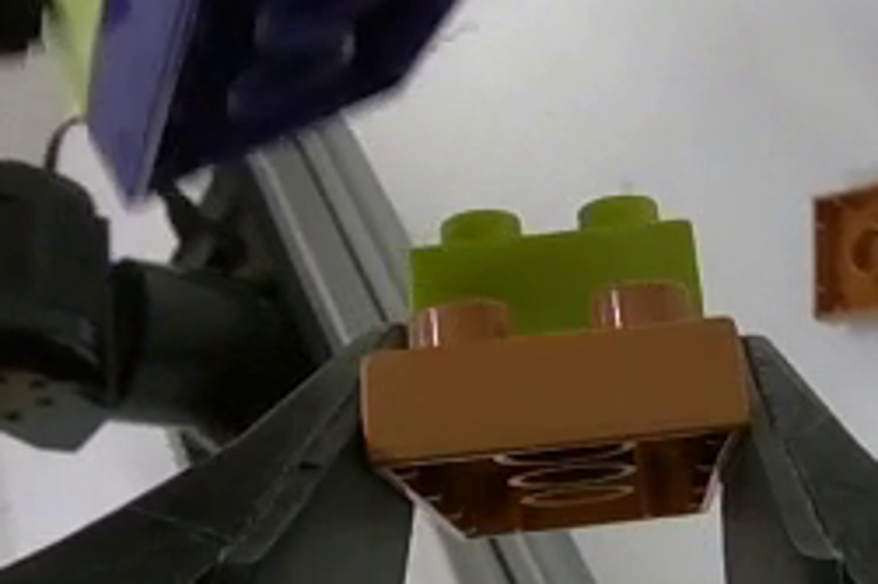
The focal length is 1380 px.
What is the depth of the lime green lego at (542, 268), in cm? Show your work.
Real span ≈ 3.1 cm
Edges: (410, 282), (696, 252)
Span in pixels = √((696 - 410)² + (282 - 252)²) = 288 px
Depth = focal length · real span / span in pixels = 1380 · 3.1 / 288 = 14.9 cm
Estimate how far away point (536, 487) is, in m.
0.134
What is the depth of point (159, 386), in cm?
49.9
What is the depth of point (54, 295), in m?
0.454
